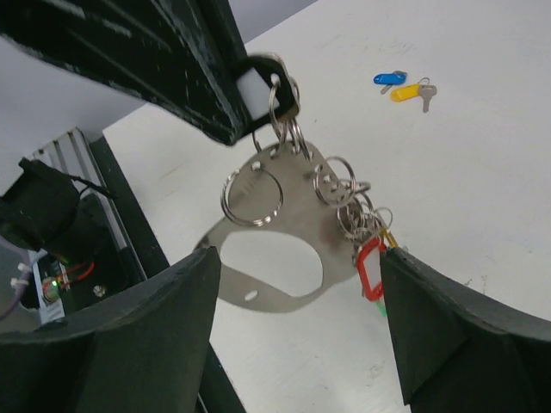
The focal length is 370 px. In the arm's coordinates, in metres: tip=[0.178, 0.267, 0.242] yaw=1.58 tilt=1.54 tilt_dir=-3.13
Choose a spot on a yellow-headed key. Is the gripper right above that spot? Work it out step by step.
Yellow-headed key: pixel (408, 91)
Spot straight below the gripper: (371, 382)
Error right in the image ≈ 0.097 m
Error up in the image ≈ 0.377 m
Image right, in the arm's axes = (cos(yaw), sin(yaw)) = (cos(1.58), sin(1.58)) = (-0.009, 1.000)
Image up, in the arm's axes = (-sin(yaw), cos(yaw)) = (-1.000, -0.009)
Move = error right × image right + error up × image up = 0.097 × (-0.009, 1.000) + 0.377 × (-1.000, -0.009) = (-0.378, 0.094) m
Target = tip + move = (0.178, 0.267) + (-0.378, 0.094) = (-0.200, 0.361) m
Length of the move = √((-0.378)² + 0.094²) = 0.390 m
Lined up (within 0.02 m)? 0.390 ≥ 0.02, so no
